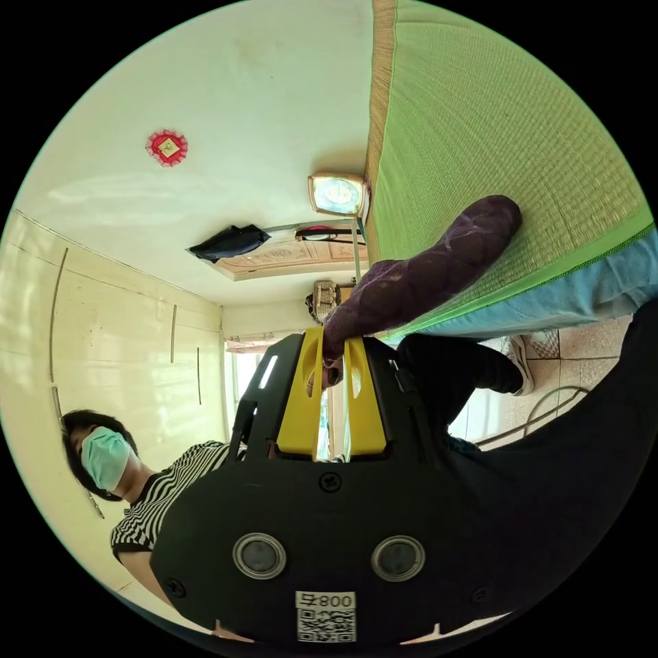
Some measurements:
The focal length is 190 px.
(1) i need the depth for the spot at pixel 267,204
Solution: 995 mm
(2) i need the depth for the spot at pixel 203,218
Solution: 1013 mm
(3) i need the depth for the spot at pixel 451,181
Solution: 210 mm
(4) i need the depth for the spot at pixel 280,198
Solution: 952 mm
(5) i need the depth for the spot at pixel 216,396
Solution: 2717 mm
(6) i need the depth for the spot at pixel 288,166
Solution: 725 mm
